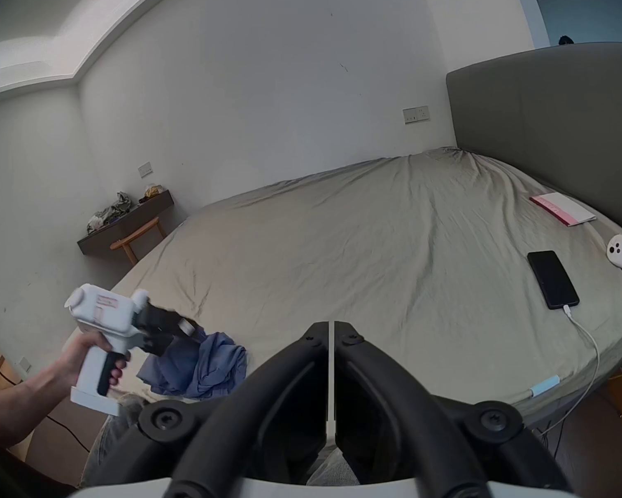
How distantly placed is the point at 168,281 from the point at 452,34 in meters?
1.906

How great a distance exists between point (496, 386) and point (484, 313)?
0.471 feet

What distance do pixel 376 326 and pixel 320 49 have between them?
1528 mm

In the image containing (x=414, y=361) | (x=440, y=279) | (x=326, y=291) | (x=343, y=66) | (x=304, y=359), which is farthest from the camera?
(x=343, y=66)

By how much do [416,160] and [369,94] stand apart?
523 millimetres

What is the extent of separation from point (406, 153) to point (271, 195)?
92.1 centimetres

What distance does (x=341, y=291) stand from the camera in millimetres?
513

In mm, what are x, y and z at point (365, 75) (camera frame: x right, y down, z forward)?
(322, -1060, 1145)

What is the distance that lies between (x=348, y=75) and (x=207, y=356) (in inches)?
60.56

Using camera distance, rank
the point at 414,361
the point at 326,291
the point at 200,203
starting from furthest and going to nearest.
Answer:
the point at 200,203, the point at 326,291, the point at 414,361

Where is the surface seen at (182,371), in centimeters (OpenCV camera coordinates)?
(-22.8, 21.9, 34.1)

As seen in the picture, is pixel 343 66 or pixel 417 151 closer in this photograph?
pixel 343 66

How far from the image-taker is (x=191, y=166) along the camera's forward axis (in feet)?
5.297

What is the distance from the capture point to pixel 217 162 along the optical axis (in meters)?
1.574

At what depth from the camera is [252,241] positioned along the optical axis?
88.3cm

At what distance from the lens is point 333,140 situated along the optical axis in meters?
1.398

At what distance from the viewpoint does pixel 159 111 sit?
54.91 inches

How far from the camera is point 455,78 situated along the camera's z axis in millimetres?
920

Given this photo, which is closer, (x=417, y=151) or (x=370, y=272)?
(x=370, y=272)

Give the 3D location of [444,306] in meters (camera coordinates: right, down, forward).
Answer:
(0.246, 0.112, 0.383)

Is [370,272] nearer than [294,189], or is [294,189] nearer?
[370,272]

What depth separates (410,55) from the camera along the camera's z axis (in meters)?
1.017

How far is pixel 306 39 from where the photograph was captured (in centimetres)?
105.8
